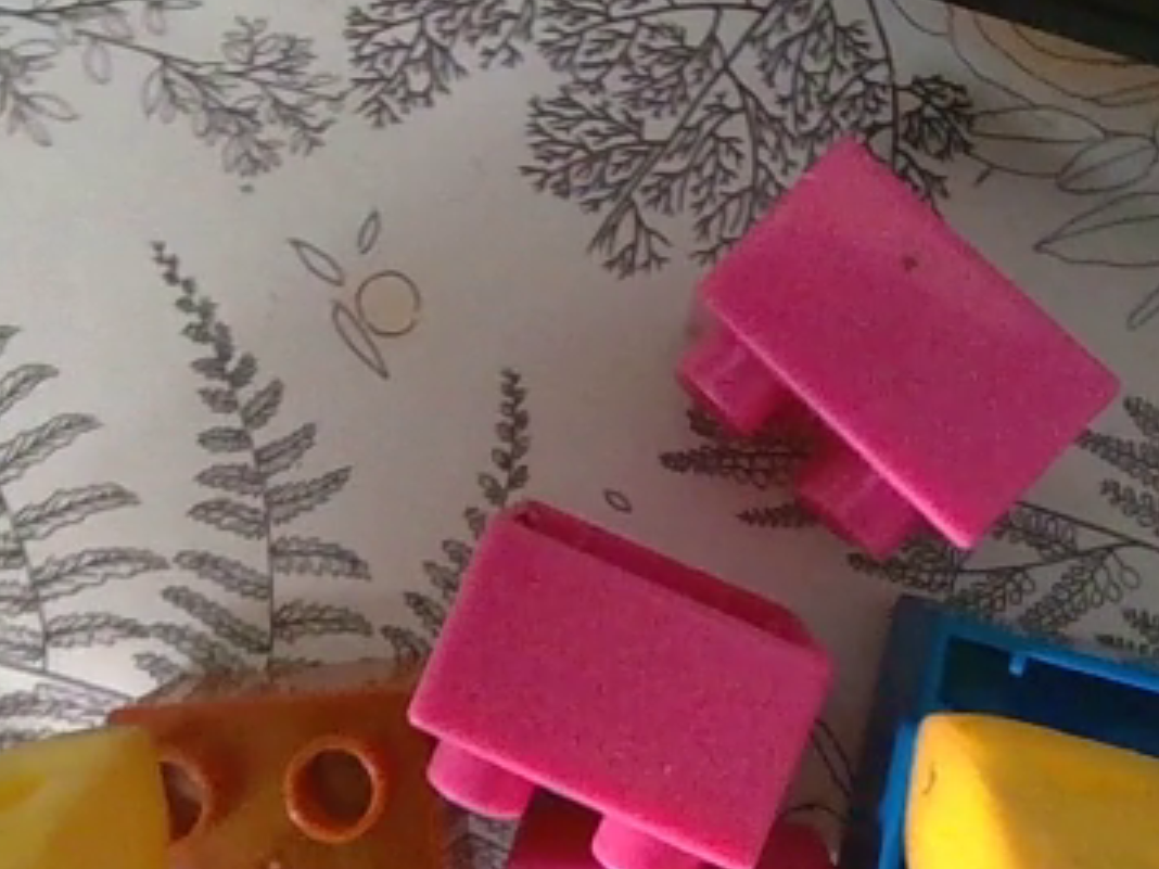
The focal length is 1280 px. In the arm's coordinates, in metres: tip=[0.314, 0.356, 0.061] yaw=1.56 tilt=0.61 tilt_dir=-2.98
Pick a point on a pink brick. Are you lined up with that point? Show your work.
Pink brick: at (603, 678)
Where the gripper would land if lowered straight down: (556, 755)
Error right in the image ≈ 0.004 m
Error up in the image ≈ 0.007 m
Image right, in the arm's axes = (cos(yaw), sin(yaw)) = (cos(1.56), sin(1.56)) = (0.011, 1.000)
Image up, in the arm's axes = (-sin(yaw), cos(yaw)) = (-1.000, 0.011)
Move = error right × image right + error up × image up = 0.004 × (0.011, 1.000) + 0.007 × (-1.000, 0.011) = (-0.007, 0.004) m
Target = tip + move = (0.314, 0.356) + (-0.007, 0.004) = (0.307, 0.360) m
Length of the move = √((-0.007)² + 0.004²) = 0.008 m
Lined up (within 0.02 m)? 0.008 < 0.02, so yes
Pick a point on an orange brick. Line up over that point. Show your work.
Orange brick: at (307, 825)
Where the gripper would land if lowered straight down: (556, 755)
Error right in the image ≈ -0.024 m
Error up in the image ≈ -0.007 m
Image right, in the arm's axes = (cos(yaw), sin(yaw)) = (cos(1.56), sin(1.56)) = (0.011, 1.000)
Image up, in the arm's axes = (-sin(yaw), cos(yaw)) = (-1.000, 0.011)
Move = error right × image right + error up × image up = -0.024 × (0.011, 1.000) + (-0.007) × (-1.000, 0.011) = (0.007, -0.024) m
Target = tip + move = (0.314, 0.356) + (0.007, -0.024) = (0.321, 0.332) m
Length of the move = √(0.007² + (-0.024)²) = 0.025 m
Lined up to begin with (within 0.02 m)? 0.025 ≥ 0.02, so no
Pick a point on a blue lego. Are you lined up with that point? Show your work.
Blue lego: at (945, 662)
Where the gripper would land if lowered straight down: (556, 755)
Error right in the image ≈ 0.034 m
Error up in the image ≈ 0.006 m
Image right, in the arm's axes = (cos(yaw), sin(yaw)) = (cos(1.56), sin(1.56)) = (0.011, 1.000)
Image up, in the arm's axes = (-sin(yaw), cos(yaw)) = (-1.000, 0.011)
Move = error right × image right + error up × image up = 0.034 × (0.011, 1.000) + 0.006 × (-1.000, 0.011) = (-0.006, 0.034) m
Target = tip + move = (0.314, 0.356) + (-0.006, 0.034) = (0.308, 0.390) m
Length of the move = √((-0.006)² + 0.034²) = 0.035 m
Lined up (within 0.02 m)? 0.035 ≥ 0.02, so no
